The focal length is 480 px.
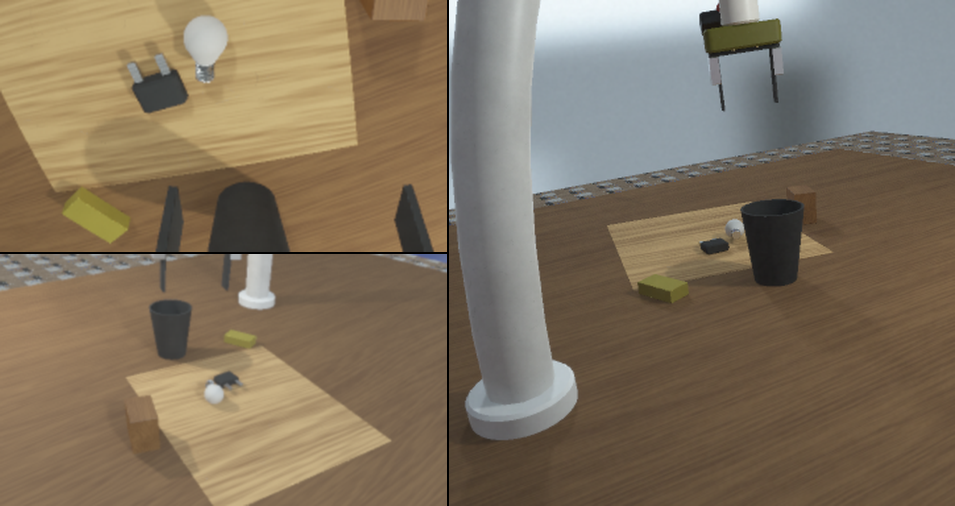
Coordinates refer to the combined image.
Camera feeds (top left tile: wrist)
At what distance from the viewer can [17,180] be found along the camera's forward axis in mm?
431

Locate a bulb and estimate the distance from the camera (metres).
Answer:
(205, 45), 0.311 metres

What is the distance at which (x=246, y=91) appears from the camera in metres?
0.367

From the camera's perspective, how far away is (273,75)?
35.8cm

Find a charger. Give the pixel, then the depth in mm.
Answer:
[157,87], 349 mm

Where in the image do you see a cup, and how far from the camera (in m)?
(248, 237), 0.361 m

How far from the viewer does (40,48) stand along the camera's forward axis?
0.348 m

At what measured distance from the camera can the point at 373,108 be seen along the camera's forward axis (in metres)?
0.375

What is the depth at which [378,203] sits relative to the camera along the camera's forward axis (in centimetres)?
44.1

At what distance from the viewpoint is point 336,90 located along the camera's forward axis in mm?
365
